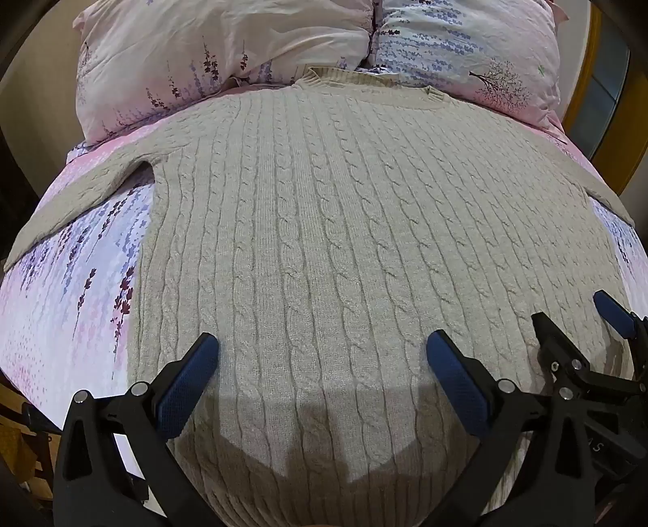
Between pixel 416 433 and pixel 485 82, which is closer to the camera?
pixel 416 433

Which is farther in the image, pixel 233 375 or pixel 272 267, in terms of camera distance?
pixel 272 267

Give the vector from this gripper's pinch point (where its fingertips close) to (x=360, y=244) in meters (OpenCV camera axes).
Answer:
(0.021, -0.046, 0.007)

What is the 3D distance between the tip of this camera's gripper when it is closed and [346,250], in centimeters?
4.4

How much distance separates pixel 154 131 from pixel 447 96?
407 mm

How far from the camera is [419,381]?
9.9 cm

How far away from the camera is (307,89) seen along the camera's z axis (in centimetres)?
27.0

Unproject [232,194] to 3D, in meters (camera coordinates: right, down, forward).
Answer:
(-0.062, -0.048, 0.160)

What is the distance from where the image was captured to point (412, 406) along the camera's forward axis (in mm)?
92

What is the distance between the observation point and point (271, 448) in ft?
0.27

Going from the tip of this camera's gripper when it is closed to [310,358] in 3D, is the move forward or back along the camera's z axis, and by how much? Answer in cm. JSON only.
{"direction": "back", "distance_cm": 2.5}

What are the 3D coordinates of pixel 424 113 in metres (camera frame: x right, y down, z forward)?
(0.124, -0.183, 0.247)

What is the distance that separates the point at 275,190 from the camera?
0.16m

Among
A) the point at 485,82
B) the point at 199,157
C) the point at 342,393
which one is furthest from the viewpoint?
the point at 485,82

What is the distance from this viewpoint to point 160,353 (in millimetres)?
103

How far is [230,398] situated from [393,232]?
0.407 ft

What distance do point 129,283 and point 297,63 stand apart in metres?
0.33

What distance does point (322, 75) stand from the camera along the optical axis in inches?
11.00

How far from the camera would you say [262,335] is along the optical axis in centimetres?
11.1

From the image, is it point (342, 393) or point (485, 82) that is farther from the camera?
point (485, 82)

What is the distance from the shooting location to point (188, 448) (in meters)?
0.08

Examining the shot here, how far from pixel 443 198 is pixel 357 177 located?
6.4cm

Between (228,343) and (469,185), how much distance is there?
20.3 cm

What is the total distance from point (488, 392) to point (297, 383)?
0.08 m

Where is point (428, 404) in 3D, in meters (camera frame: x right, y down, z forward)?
(0.047, 0.063, 0.092)

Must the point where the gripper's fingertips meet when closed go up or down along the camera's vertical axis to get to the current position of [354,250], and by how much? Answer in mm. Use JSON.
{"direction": "up", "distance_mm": 42}

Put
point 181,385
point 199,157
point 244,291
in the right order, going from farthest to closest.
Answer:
point 199,157, point 244,291, point 181,385
